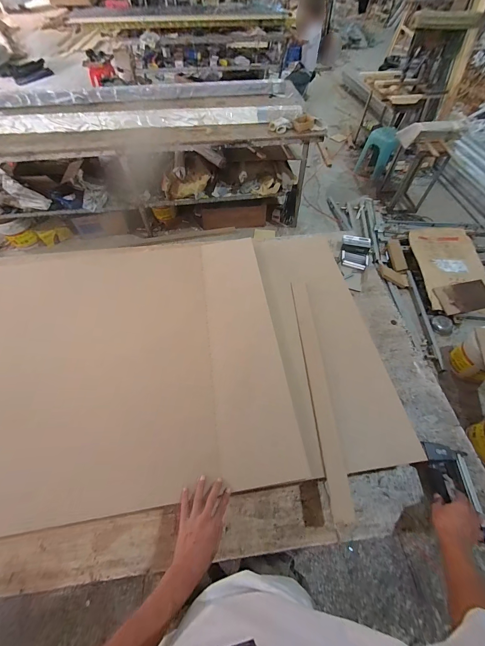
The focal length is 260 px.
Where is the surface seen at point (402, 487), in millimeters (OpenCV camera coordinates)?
(430, 440, 712)

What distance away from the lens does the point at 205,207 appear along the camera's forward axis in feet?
7.791

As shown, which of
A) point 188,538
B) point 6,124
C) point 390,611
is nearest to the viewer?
point 188,538

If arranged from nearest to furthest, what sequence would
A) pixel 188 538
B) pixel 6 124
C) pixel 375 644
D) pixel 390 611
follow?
1. pixel 375 644
2. pixel 188 538
3. pixel 390 611
4. pixel 6 124

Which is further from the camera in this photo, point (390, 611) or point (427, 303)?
point (427, 303)

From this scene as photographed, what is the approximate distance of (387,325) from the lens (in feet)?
3.217

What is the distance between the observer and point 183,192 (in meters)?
2.208

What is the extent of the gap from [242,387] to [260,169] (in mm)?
2315

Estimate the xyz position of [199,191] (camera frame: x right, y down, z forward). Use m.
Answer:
(-0.373, -1.150, 2.212)

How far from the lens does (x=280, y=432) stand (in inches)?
26.26

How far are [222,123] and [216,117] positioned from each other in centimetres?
5.9

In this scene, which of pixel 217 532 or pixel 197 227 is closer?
pixel 217 532

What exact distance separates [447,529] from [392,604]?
1.096m

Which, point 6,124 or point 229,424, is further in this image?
point 6,124

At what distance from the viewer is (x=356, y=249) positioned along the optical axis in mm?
1200

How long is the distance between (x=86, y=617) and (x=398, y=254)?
9.940 feet

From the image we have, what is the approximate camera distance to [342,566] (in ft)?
4.160

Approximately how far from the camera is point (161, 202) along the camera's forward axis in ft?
7.361

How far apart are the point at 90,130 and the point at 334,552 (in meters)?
3.066

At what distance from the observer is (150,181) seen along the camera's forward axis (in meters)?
2.103

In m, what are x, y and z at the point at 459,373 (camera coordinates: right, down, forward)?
(1.478, 0.339, 1.772)

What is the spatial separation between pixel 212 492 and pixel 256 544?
7.47 inches

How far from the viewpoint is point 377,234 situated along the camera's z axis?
2423 millimetres
